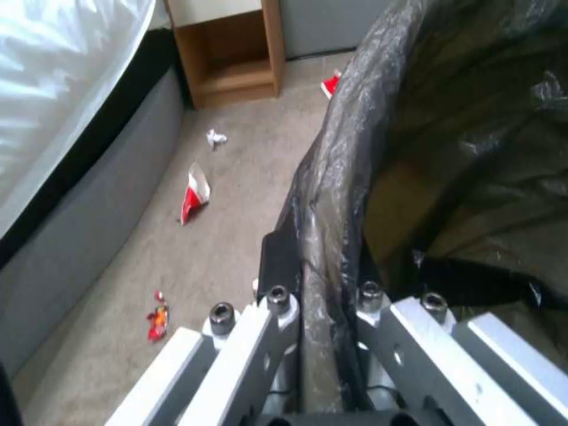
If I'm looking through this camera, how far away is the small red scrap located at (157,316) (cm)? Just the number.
69.2

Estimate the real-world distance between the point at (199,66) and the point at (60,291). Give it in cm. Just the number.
93.1

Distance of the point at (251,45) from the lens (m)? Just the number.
1.428

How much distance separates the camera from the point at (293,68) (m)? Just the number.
1.411

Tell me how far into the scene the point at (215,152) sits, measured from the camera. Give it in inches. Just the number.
42.7

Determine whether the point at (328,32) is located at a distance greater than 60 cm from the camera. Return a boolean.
True

